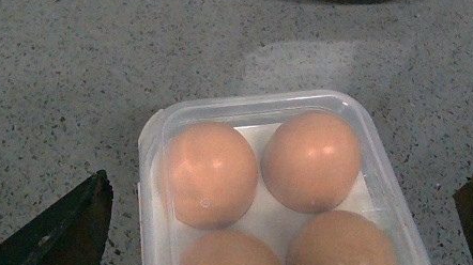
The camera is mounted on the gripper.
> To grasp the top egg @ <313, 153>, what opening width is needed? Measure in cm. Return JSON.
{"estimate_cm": 3.7}
